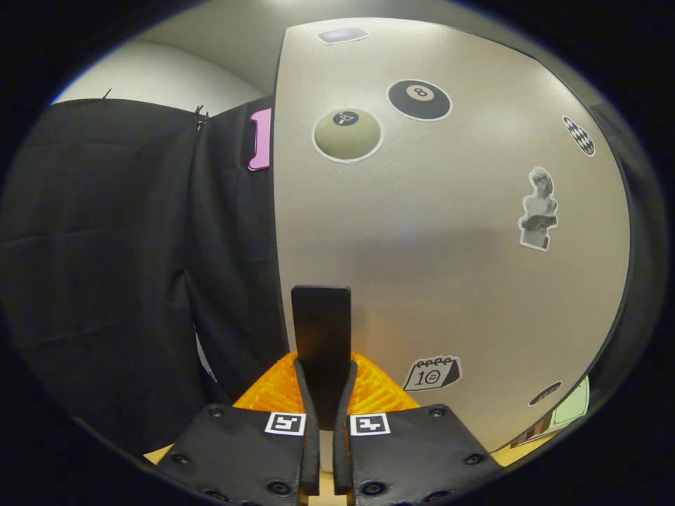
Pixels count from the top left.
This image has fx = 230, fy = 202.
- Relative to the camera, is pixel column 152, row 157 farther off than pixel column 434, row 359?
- Yes
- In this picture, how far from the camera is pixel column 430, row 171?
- 12.3 cm
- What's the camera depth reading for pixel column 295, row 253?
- 14.4 cm
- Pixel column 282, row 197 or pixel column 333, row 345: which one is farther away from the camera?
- Pixel column 282, row 197
